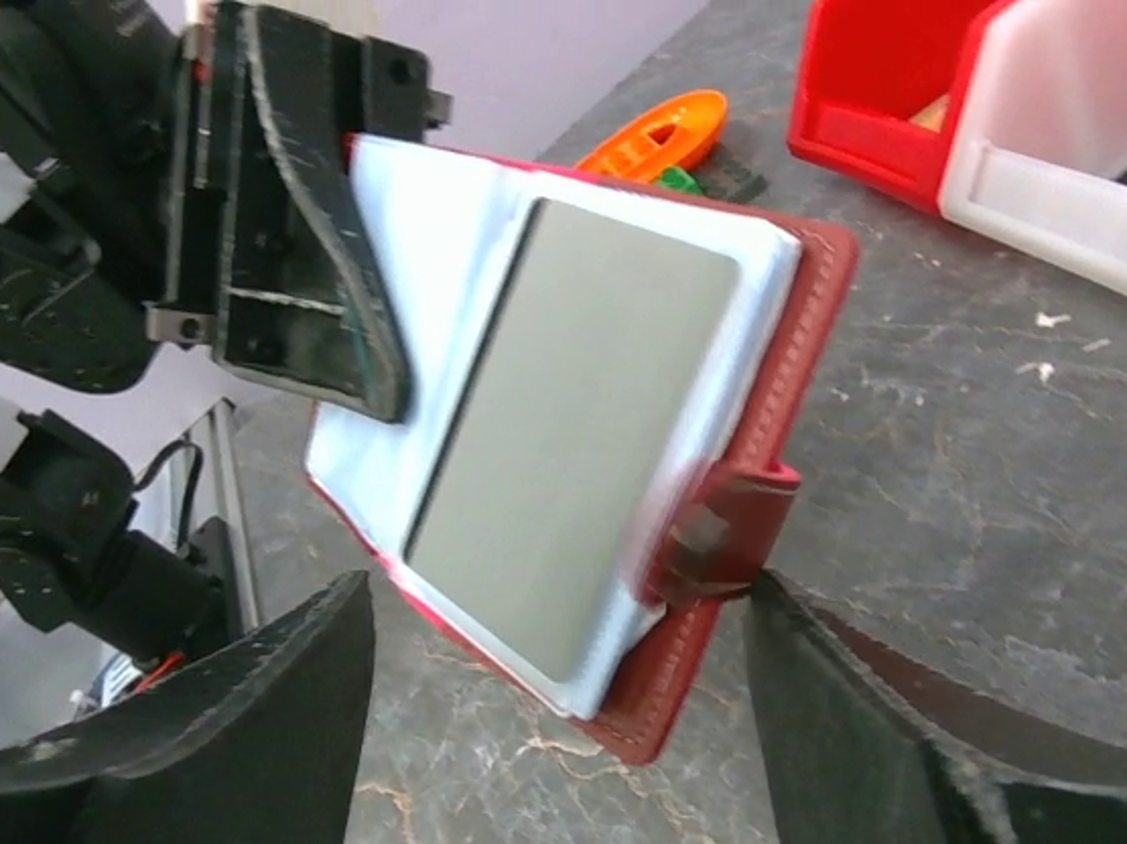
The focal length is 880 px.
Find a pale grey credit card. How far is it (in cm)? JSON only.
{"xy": [618, 293], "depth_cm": 16.8}
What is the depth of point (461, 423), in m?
0.192
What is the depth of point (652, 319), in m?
0.163
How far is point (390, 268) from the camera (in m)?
0.218
